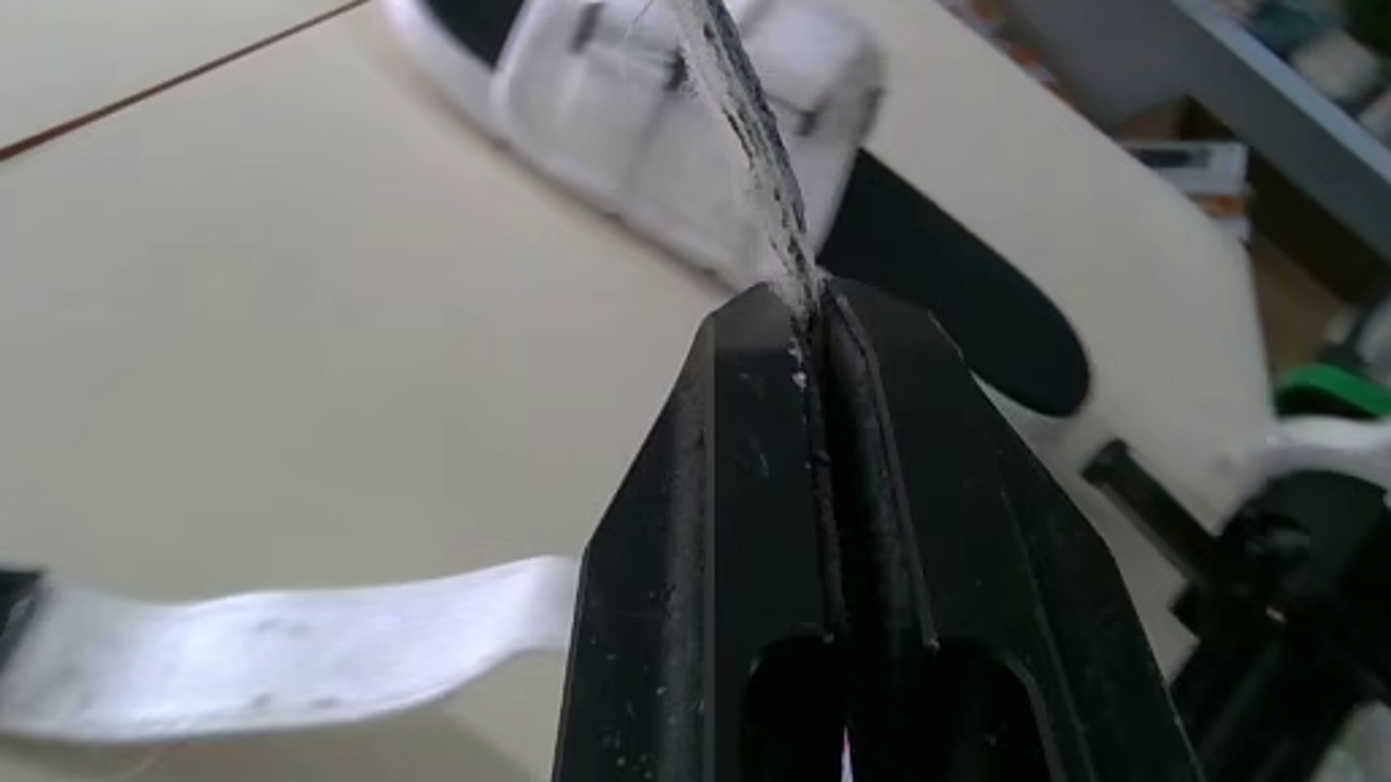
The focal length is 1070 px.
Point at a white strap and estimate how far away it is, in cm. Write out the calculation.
Position in the image: (104, 667)
Edge pixels: (241, 597), (248, 732)
Size in the image = √((248 − 241)² + (732 − 597)²) = 135 px
Real size ≈ 2.0 cm
Depth = focal length × real size / size in the image = 1070 × 2.0 / 135 = 15.9 cm
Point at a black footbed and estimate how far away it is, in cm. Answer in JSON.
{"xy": [1043, 361], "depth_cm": 34.0}
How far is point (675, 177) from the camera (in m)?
0.279
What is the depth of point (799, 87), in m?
0.278
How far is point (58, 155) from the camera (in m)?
0.212
